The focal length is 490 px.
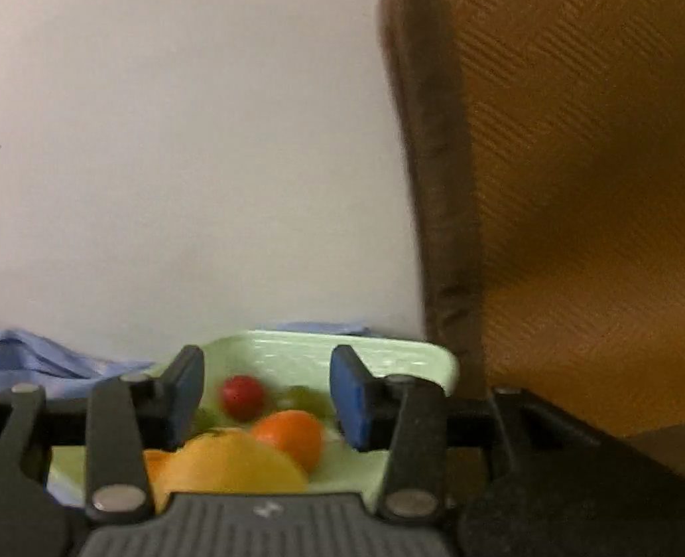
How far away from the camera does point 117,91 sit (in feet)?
0.948

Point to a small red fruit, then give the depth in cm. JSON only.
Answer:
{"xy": [242, 396], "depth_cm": 29.8}

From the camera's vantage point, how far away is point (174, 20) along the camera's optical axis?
10.52 inches

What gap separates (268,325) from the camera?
34.0 cm

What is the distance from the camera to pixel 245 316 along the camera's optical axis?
34.0cm

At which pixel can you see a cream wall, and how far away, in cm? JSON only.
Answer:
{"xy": [111, 79], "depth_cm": 28.7}

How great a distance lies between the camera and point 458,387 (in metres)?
0.277

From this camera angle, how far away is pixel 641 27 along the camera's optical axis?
0.213 metres

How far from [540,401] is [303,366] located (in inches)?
8.94

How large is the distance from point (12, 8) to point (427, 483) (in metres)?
0.398

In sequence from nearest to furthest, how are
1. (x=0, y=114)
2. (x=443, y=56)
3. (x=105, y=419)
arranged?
(x=105, y=419) → (x=443, y=56) → (x=0, y=114)

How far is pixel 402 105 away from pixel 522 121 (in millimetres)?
66

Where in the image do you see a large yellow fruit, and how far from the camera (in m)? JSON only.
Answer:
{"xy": [237, 468], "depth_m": 0.171}

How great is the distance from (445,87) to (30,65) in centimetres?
28.9

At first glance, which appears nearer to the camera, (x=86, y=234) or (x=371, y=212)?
(x=371, y=212)

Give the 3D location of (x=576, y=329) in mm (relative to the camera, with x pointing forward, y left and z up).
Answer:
(274, -141, -32)

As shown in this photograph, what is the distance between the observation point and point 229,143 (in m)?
0.294

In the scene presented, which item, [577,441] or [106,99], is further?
[106,99]

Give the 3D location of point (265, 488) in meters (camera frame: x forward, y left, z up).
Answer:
(0.168, 0.026, -0.077)

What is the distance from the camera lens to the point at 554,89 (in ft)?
0.768
